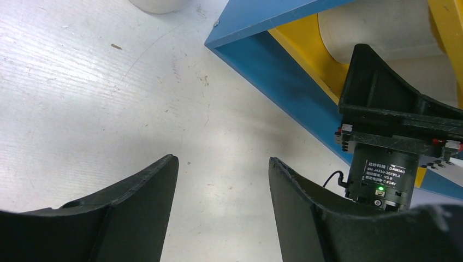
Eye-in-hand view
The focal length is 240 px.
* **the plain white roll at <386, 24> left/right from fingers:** 5.8 inches right
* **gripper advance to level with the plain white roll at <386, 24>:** 5.2 inches
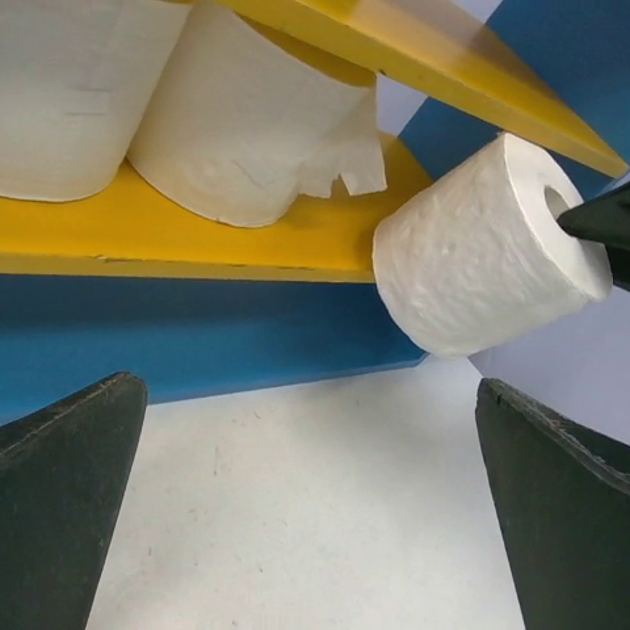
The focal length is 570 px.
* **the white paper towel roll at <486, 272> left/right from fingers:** 3.5 inches right
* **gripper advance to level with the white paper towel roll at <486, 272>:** 5.3 inches
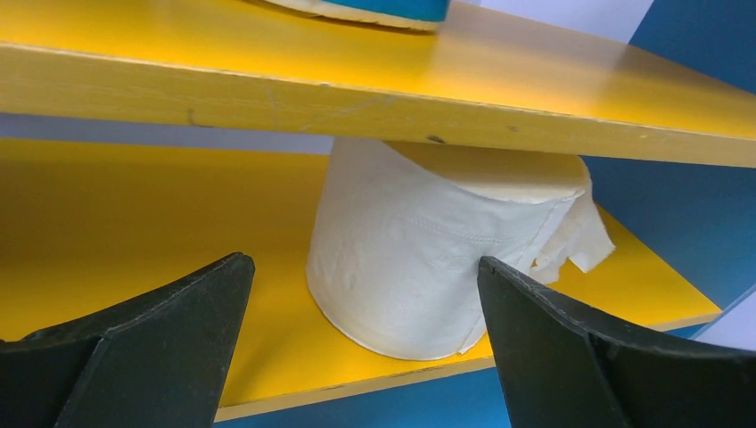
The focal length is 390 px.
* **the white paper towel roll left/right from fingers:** 0.9 inches right
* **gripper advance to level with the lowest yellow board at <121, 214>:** 2.2 inches
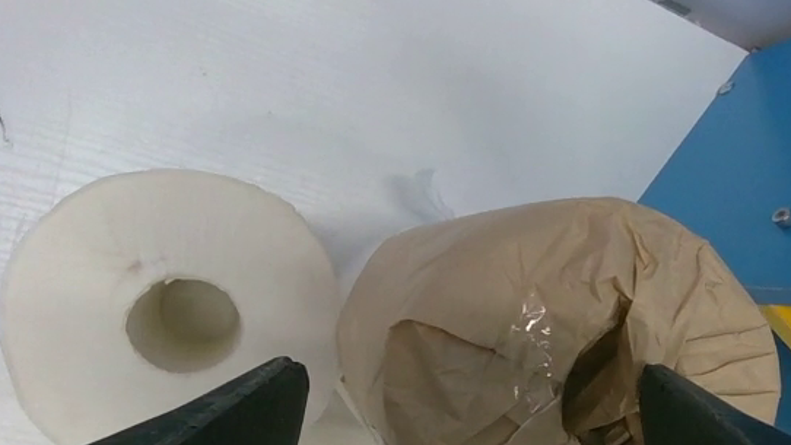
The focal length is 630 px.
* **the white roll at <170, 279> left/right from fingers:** 4.2 inches left
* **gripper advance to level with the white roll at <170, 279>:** 2.4 inches
